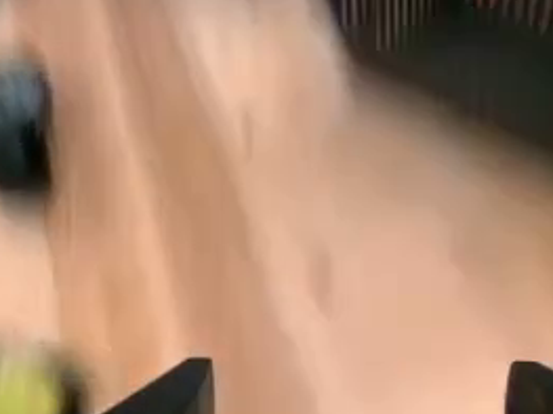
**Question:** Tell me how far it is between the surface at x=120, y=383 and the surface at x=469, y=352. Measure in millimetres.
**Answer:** Around 127 mm.

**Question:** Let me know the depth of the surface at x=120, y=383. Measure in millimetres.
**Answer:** Around 245 mm.

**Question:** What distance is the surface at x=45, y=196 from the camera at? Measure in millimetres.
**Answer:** Around 298 mm.

